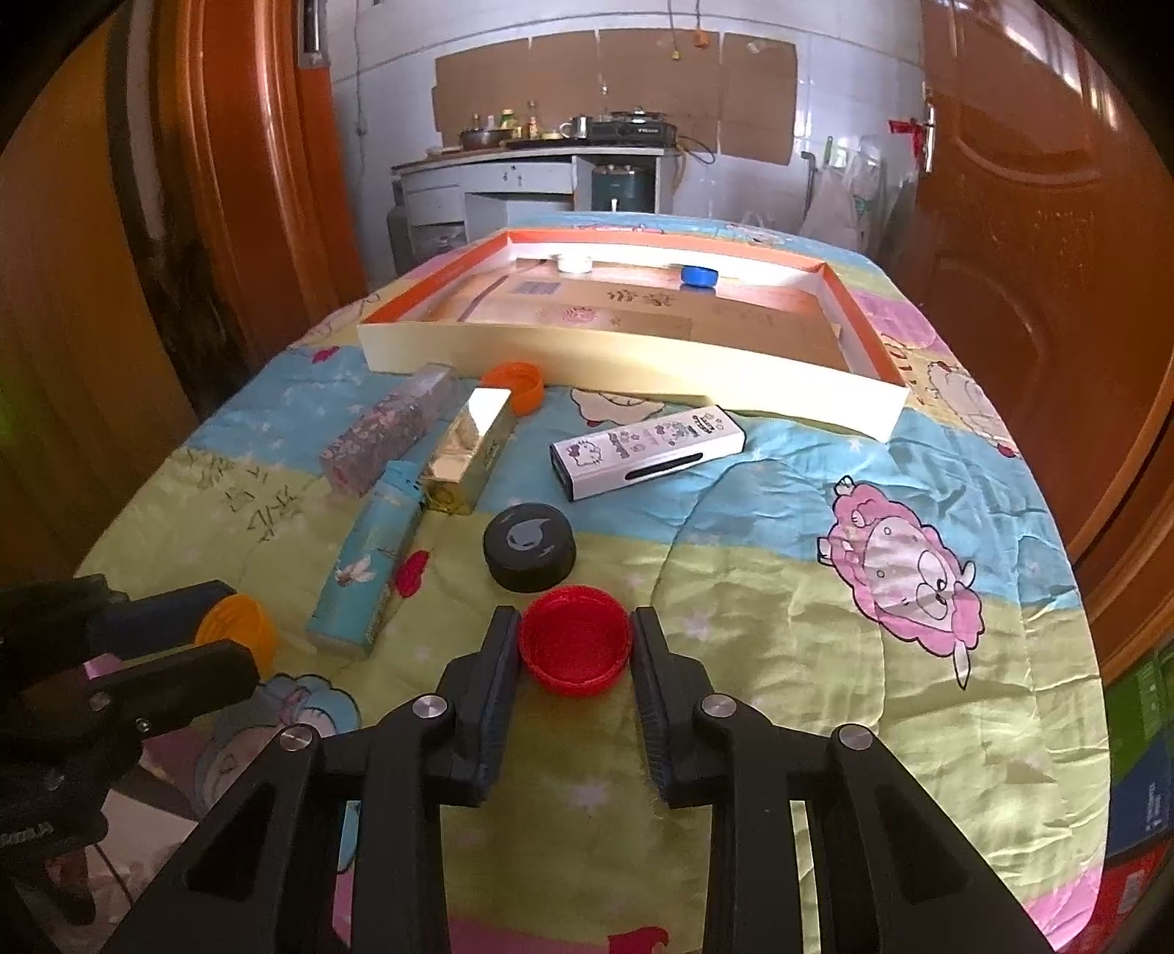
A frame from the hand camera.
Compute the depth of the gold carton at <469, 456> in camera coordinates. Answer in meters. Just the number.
0.167

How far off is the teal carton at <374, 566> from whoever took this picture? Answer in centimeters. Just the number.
14.0

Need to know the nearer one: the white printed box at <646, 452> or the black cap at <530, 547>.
black cap

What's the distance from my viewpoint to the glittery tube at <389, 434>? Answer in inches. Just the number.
7.3

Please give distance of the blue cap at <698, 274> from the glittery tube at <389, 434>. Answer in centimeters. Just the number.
26.1

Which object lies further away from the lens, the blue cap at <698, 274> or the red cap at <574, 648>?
blue cap

